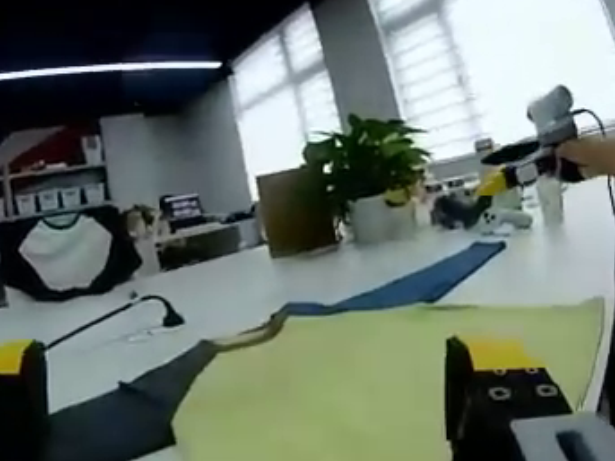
Depth-wise, the blue sleeve at (425, 275) or point (251, 262): which comes first? -> The blue sleeve at (425, 275).
Find out if the dark grey sleeve at (110, 424) is farther than 40 centimetres from the camera -> Nope.
Estimate how far from the lens the white table at (203, 316) is. Give it in centimetres. -> 63.5 centimetres.
